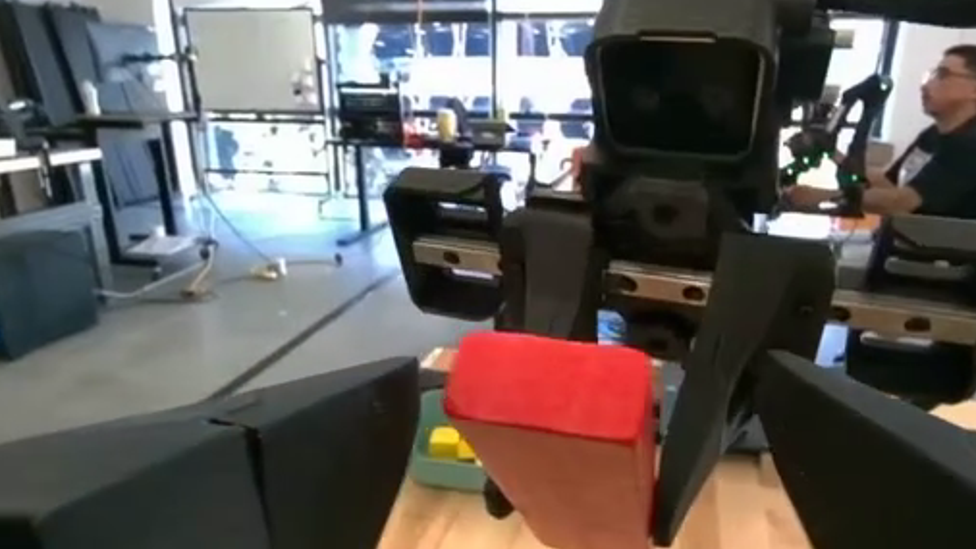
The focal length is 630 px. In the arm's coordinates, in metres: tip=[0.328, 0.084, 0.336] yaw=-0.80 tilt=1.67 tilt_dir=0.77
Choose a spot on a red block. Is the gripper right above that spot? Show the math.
Red block: at (548, 401)
Going straight down, the gripper lands at: (581, 476)
Offset right in the image ≈ -0.008 m
Offset up in the image ≈ -0.016 m (measured parallel to the ground, though from here the point appears above the landing spot)
Image right, in the arm's axes = (cos(yaw), sin(yaw)) = (cos(-0.80), sin(-0.80)) = (0.697, -0.717)
Image up, in the arm's axes = (-sin(yaw), cos(yaw)) = (0.717, 0.697)
Move = offset right × image right + offset up × image up = -0.008 × (0.697, -0.717) + (-0.016) × (0.717, 0.697) = (-0.017, -0.005) m
Target = tip + move = (0.328, 0.084) + (-0.017, -0.005) = (0.311, 0.079) m
Length of the move = √((-0.017)² + (-0.005)²) = 0.018 m
Lined up (within 0.02 m)? 0.018 < 0.02, so yes
